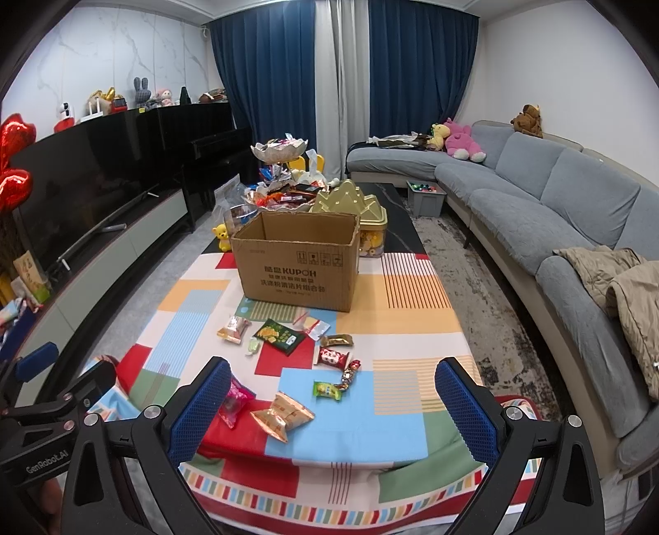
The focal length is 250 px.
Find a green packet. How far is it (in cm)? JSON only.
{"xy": [284, 338], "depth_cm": 44.3}
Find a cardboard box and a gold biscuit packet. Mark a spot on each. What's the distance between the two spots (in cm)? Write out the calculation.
Cardboard box: at (291, 259), depth ≈ 44.5 cm
Gold biscuit packet: at (328, 340), depth ≈ 43.9 cm
Offset in the image plane ≈ 15.8 cm
Depth offset = 44.5 - 43.9 = 0.6 cm
Straight-line distance = √(offset in the image plane² + depth offset²) = √(15.8² + 0.6²) = 15.8 cm
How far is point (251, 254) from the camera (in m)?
0.46
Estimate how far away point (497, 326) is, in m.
0.94
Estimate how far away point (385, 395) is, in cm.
35.9
